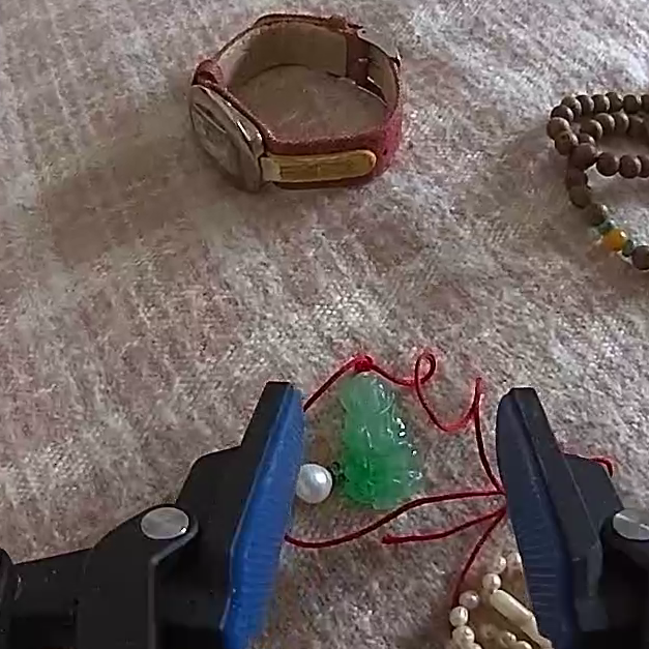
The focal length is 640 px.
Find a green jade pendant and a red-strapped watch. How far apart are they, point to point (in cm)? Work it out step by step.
Green jade pendant: pixel (374, 448), depth ≈ 13.1 cm
Red-strapped watch: pixel (296, 108), depth ≈ 18.4 cm
Gap across the image ≈ 8.7 cm
Depth gap = 18.4 − 13.1 = 5.3 cm
Straight-line distance = √(gap across the image² + depth gap²) = √(8.7² + 5.3²) = 10.2 cm
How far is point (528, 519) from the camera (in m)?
0.09
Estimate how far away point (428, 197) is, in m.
0.17
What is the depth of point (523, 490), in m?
0.09
